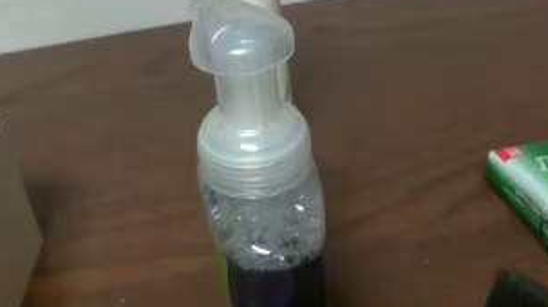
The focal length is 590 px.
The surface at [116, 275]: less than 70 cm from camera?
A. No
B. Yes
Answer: B
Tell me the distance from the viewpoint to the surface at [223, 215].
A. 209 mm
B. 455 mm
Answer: A
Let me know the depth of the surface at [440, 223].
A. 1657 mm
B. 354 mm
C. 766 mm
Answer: B
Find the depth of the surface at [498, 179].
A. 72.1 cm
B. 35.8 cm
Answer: B
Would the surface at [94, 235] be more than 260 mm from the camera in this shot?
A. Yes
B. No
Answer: A
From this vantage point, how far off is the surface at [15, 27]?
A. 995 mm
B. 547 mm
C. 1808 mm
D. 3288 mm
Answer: B
